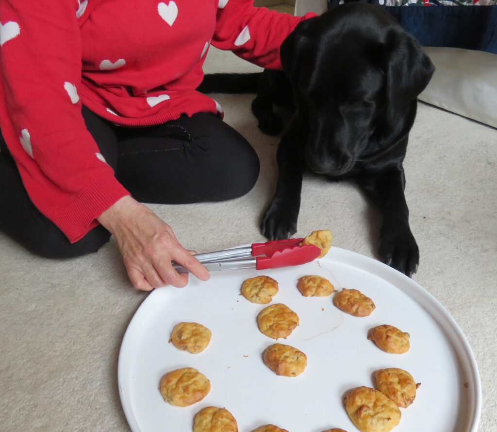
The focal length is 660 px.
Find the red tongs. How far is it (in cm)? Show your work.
Position in the image: (256, 249)
Edges: (173, 265), (320, 249)
Apparent size = √((320 - 173)² + (265 - 249)²) = 148 px
Actual size ≈ 18.0 cm
Distance = focal length · actual size / apparent size = 660 · 18.0 / 148 = 80.3 cm
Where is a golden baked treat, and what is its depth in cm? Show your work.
Position in the image: (184, 387)
Edges: (160, 389), (210, 384)
Apparent size = √((210 - 160)² + (389 - 384)²) = 50 px
Actual size ≈ 5.3 cm
Distance = focal length · actual size / apparent size = 660 · 5.3 / 50 = 70.0 cm
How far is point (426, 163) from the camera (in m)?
1.097
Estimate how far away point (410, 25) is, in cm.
114.2
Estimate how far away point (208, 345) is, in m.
0.740
